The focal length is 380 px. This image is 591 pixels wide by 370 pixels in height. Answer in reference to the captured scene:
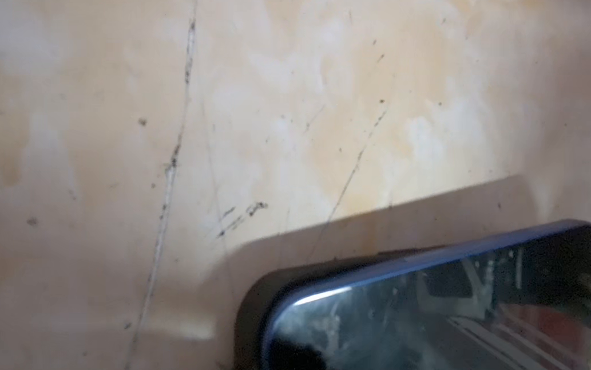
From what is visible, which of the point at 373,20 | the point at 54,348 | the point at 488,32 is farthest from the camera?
the point at 488,32

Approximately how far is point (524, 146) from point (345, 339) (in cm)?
13.2

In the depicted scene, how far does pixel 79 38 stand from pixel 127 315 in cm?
5.8

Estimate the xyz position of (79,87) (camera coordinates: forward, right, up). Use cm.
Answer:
(8.1, -4.7, 2.0)

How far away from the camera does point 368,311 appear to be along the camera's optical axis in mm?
105

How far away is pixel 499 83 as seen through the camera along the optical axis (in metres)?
0.171

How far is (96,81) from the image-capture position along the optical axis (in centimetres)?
8.3

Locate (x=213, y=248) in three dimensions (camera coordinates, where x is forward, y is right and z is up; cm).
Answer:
(9.8, -2.1, -1.5)

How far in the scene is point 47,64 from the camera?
0.078 meters

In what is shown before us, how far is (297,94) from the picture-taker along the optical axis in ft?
0.370

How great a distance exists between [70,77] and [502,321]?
143mm

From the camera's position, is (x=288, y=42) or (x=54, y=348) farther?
(x=288, y=42)

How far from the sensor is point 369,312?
105mm

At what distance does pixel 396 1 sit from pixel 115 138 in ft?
0.343

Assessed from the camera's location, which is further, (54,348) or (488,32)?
(488,32)

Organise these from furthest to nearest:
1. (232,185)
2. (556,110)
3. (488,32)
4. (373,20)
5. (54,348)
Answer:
(556,110) > (488,32) > (373,20) > (232,185) > (54,348)

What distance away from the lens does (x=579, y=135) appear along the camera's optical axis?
0.211 metres

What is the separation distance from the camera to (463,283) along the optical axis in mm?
123

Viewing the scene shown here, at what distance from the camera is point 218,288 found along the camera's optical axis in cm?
9.9

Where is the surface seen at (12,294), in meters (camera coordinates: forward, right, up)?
(0.075, -0.056, -0.020)

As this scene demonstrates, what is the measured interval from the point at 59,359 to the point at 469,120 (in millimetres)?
155

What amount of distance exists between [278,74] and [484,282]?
0.294 ft
